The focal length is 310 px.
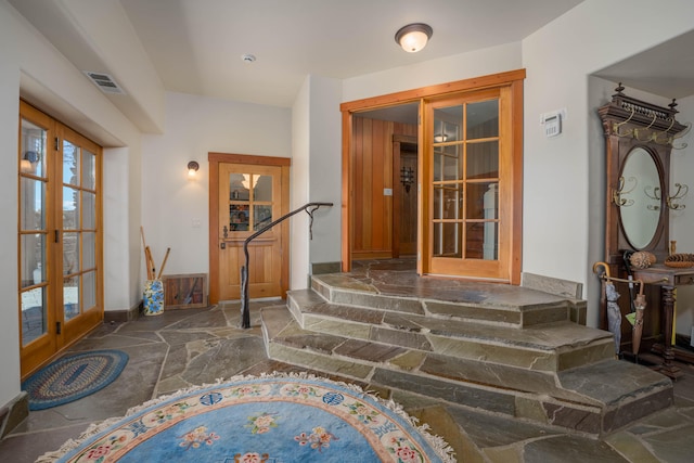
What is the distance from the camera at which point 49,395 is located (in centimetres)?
209

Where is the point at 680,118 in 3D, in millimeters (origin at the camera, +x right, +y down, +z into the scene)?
(3150, -1065, 2961)

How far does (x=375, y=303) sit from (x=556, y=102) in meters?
2.39

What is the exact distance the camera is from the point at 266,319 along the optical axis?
320 centimetres

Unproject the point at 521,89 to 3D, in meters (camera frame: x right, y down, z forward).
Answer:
(1.71, -1.39, 3.08)

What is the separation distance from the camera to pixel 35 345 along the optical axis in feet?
7.88

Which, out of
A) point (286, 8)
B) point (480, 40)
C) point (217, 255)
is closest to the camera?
point (286, 8)

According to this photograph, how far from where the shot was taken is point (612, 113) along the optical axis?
251 centimetres

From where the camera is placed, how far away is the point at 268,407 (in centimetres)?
194

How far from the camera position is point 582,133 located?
101 inches

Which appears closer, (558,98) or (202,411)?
(202,411)

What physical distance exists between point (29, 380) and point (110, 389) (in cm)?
65

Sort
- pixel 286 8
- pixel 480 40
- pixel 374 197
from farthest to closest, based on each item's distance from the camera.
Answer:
pixel 374 197, pixel 480 40, pixel 286 8

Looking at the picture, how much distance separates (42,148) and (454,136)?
3.82 metres

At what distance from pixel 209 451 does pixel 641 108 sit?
13.1ft

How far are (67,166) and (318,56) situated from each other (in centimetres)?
266

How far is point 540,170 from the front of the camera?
2.89 metres

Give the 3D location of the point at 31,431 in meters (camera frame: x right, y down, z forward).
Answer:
(-1.76, 1.11, 1.75)

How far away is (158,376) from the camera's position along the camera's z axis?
2.34m

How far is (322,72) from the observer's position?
3686mm

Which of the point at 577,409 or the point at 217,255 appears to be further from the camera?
the point at 217,255

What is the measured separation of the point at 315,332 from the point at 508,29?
3.29 meters

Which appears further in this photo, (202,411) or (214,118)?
(214,118)
